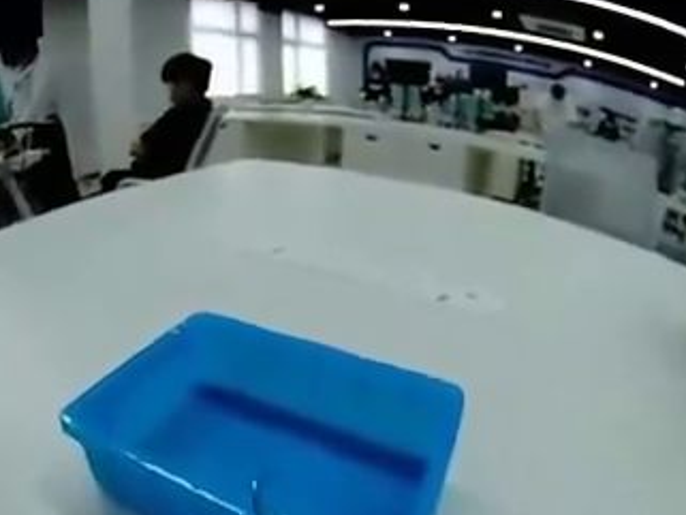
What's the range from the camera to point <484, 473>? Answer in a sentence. Along the camera's viewing axis, point <484, 473> is 23.3 centimetres out.
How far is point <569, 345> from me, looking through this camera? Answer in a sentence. In camera coordinates, point <569, 345> has a depth of 38.4 centimetres.
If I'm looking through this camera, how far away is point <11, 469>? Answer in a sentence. Looking through the camera, point <11, 469> is about 18.5 centimetres away.
